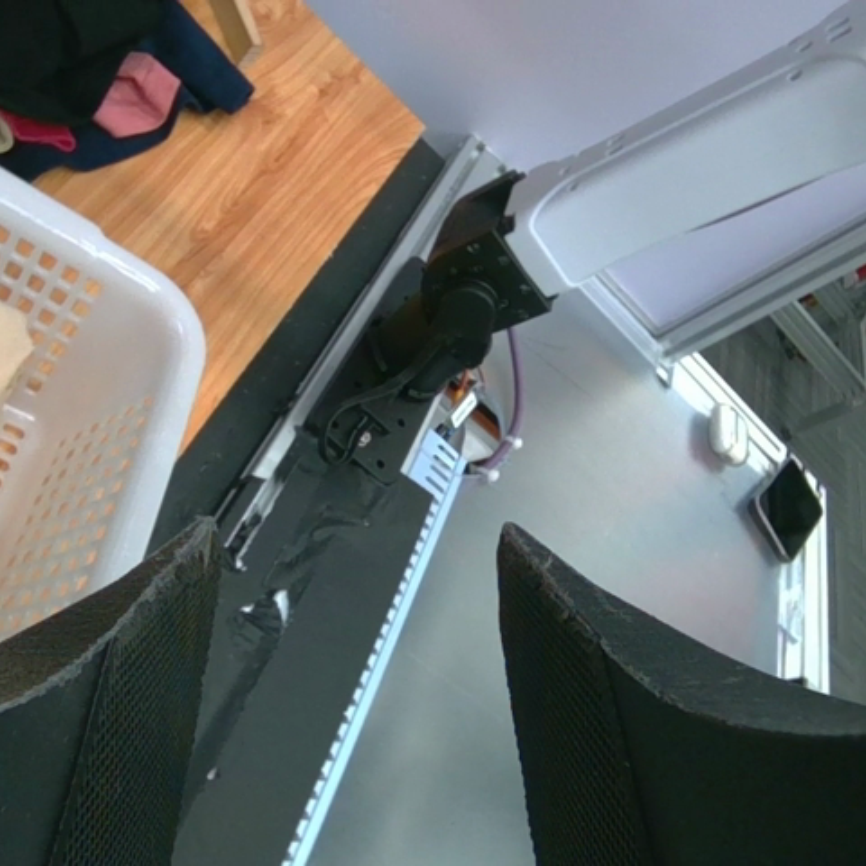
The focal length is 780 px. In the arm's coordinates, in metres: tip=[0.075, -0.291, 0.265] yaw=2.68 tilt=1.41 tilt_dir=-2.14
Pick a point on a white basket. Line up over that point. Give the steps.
White basket: at (96, 414)
Spot straight below the gripper: (22, 716)
Offset right in the picture ≈ -0.006 m (measured parallel to the ground, though from here the point appears right of the landing spot)
Offset up in the picture ≈ 0.127 m
Picture right, in the arm's axes = (cos(yaw), sin(yaw)) = (cos(2.68), sin(2.68)) = (-0.895, 0.445)
Picture up, in the arm's axes = (-sin(yaw), cos(yaw)) = (-0.445, -0.895)
Move = offset right × picture right + offset up × picture up = -0.006 × (-0.895, 0.445) + 0.127 × (-0.445, -0.895) = (-0.051, -0.116) m
Goal = tip + move = (0.075, -0.291) + (-0.051, -0.116) = (0.024, -0.407) m
Length of the move = √((-0.051)² + (-0.116)²) = 0.127 m
Lined up before moving (within 0.02 m)? 0.127 ≥ 0.02, so no
